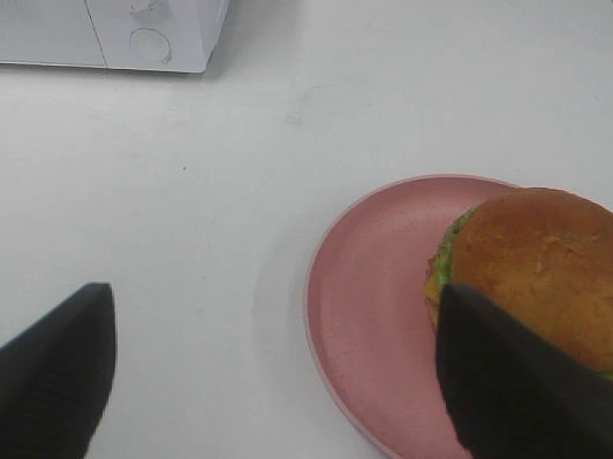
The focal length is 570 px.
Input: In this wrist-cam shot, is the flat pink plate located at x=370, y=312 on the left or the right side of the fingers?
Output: Right
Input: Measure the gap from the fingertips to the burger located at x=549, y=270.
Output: ~20.1cm
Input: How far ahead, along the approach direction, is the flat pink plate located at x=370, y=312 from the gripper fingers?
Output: ~20.7cm
